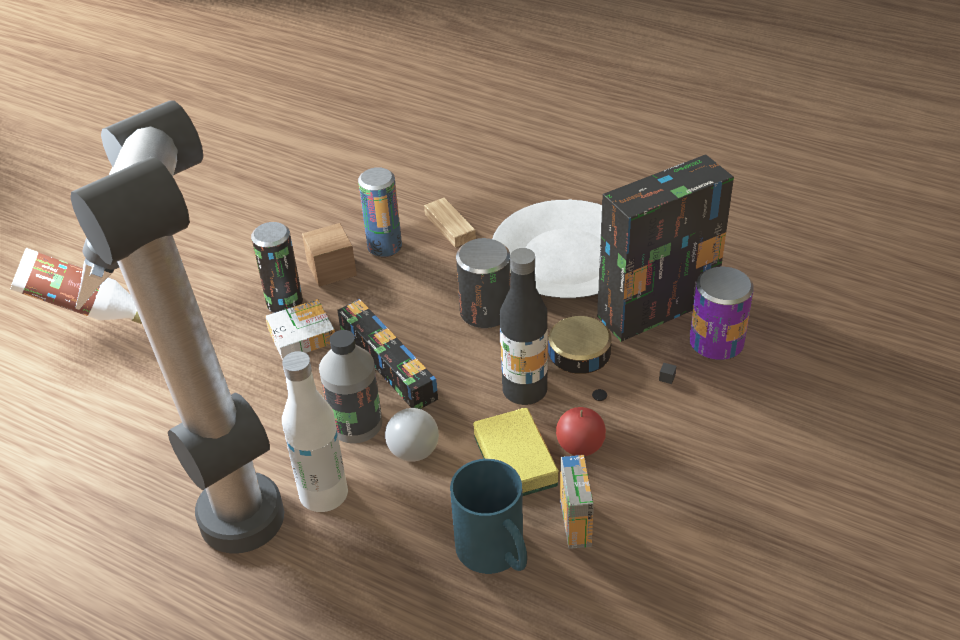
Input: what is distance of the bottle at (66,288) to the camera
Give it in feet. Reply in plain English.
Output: In this image, the depth of the bottle at (66,288) is roughly 4.8 ft.
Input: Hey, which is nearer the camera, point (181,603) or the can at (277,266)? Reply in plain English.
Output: Between the can at (277,266) and point (181,603), the nearer to the camera turns out to be point (181,603).
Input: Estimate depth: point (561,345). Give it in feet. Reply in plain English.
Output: The photo places point (561,345) at a depth of 5.1 ft.
